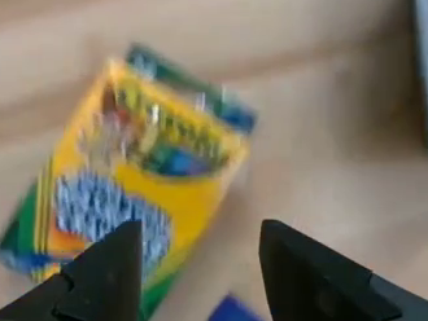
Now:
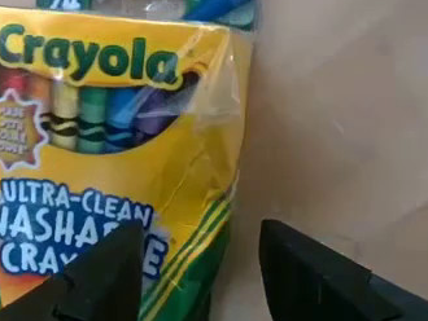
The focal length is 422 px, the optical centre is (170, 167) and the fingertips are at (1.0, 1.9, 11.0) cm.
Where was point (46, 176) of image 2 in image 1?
[112, 175]
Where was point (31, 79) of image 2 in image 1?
[132, 115]
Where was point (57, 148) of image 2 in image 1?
[129, 162]
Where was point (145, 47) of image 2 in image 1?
[204, 132]
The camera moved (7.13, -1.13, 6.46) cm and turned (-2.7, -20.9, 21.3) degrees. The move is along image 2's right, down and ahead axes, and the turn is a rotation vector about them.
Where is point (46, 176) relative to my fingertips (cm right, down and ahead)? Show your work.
In image 1: (112, 175)
Lens distortion: small
Without the rotation = (112, 175) rotated by (2.7, 20.9, -21.3) degrees = (268, 147)
Disparity in x = 268 − 46 = 222 px
Pixels from centre = 268 − 170 = 98 px
Depth = (focal length × move right − pixels from centre × move ahead) / disparity = (422 × 7.13 − 98 × 6.46) / 222 = (3008.86 − 633.08) / 222 = 2375.78 / 222 = 10.7 cm
Right of the camera = (x − centre x) × depth / focal length = (46 − 170) × 10.7 / 422 = -3.1 cm
Down from the camera = (y − centre y) × depth / focal length = (176 − 167) × 10.7 / 422 = 0.2 cm
Offset = (right, down, depth) − fingertips = (-3.1, 0.2, 10.7) − (1.0, 1.9, 11.0) = (-4.1, -1.7, -0.3) cm
Would the fingertips close on that exact spot? maybe
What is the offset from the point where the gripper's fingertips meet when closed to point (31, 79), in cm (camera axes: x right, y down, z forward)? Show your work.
In image 1: (132, 115)
Lens distortion: small
Without the rotation = (132, 115) rotated by (2.7, 20.9, -21.3) degrees = (265, 82)
Disparity in x = 265 − 31 = 234 px
Pixels from centre = 265 − 170 = 95 px
Depth = (focal length × move right − pixels from centre × move ahead) / disparity = (422 × 7.13 − 95 × 6.46) / 234 = (3008.86 − 613.7) / 234 = 2395.16 / 234 = 10.2 cm
Right of the camera = (x − centre x) × depth / focal length = (31 − 170) × 10.2 / 422 = -3.4 cm
Down from the camera = (y − centre y) × depth / focal length = (79 − 167) × 10.2 / 422 = -2.1 cm
Offset = (right, down, depth) − fingertips = (-3.4, -2.1, 10.2) − (1.0, 1.9, 11.0) = (-4.4, -4.0, -0.8) cm
Would the fingertips close on that exact spot? no
